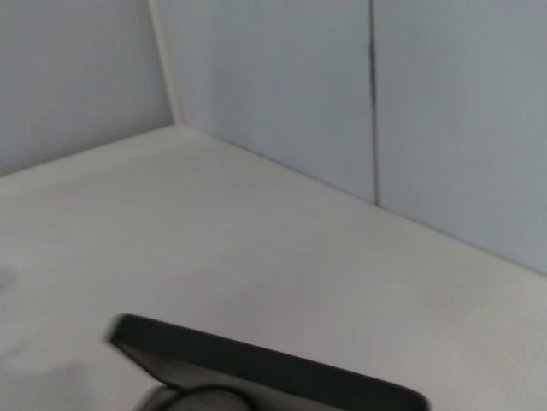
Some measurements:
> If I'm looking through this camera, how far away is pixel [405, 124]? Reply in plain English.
The depth of pixel [405, 124] is 53.0 centimeters.
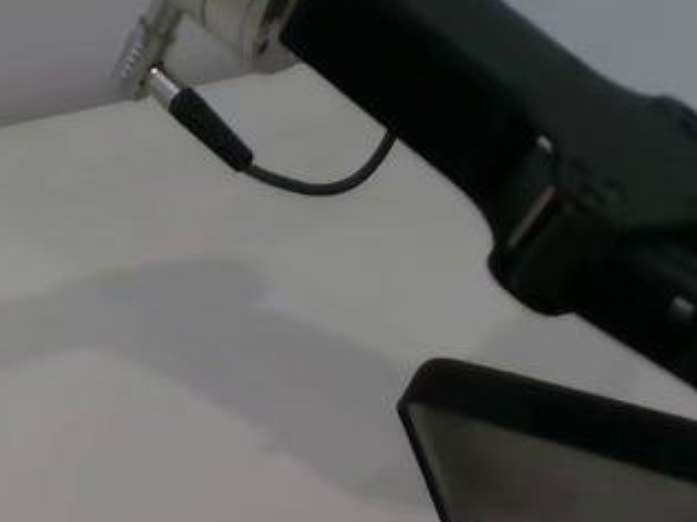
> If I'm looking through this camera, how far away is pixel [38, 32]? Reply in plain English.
The depth of pixel [38, 32] is 79.2 centimeters.
